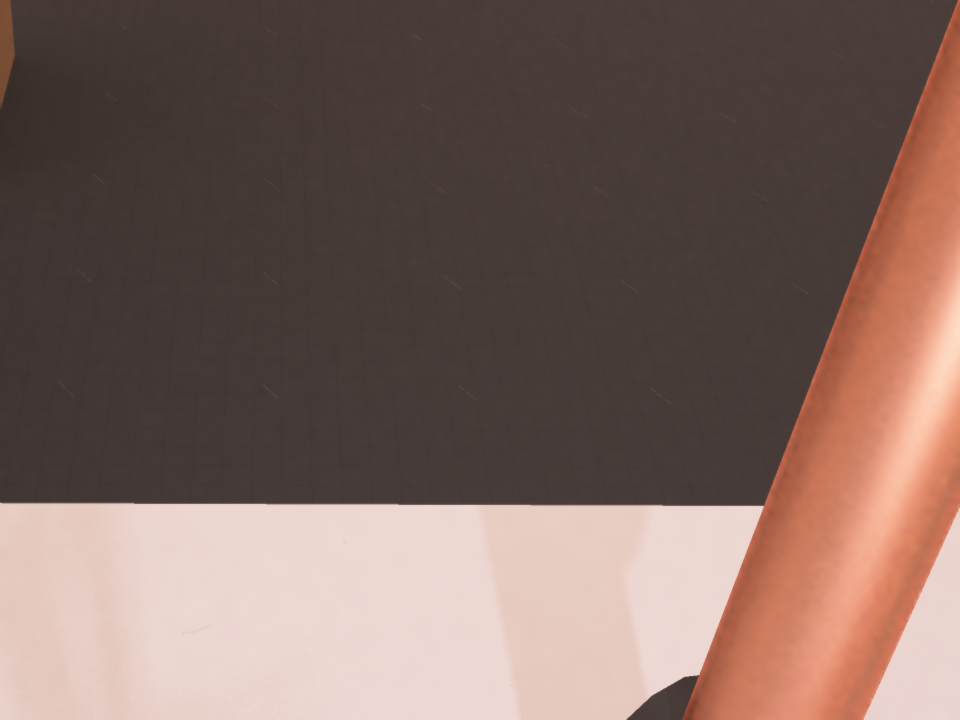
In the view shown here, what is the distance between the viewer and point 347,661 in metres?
0.717

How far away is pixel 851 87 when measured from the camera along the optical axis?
9.208 feet

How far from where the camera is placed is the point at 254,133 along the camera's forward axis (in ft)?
8.250

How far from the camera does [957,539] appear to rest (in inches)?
32.04

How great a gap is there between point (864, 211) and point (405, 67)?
2.470ft

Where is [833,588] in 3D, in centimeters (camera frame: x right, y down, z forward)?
(8.8, 5.7, 42.9)

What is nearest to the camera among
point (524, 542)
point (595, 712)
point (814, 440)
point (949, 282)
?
point (949, 282)

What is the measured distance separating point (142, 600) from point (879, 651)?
0.383 m

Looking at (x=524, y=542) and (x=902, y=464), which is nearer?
(x=902, y=464)

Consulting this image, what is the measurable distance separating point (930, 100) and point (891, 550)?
0.364ft

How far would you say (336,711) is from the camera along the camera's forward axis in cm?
69.5

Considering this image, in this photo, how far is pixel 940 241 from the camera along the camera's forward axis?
385 mm

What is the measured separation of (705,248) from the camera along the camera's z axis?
2373 millimetres

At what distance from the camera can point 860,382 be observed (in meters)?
0.407

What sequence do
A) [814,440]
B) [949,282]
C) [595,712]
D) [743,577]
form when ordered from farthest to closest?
[595,712], [743,577], [814,440], [949,282]

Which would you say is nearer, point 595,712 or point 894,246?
point 894,246

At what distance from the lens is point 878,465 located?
16.19 inches

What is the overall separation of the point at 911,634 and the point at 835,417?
37.6 cm

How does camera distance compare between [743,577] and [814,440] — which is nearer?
[814,440]

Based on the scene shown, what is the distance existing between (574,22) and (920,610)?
7.356 ft

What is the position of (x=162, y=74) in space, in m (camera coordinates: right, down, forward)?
(-0.484, -0.435, 2.633)

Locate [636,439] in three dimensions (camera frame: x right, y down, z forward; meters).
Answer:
(0.183, 0.093, 2.023)

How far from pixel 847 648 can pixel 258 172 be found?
6.757ft
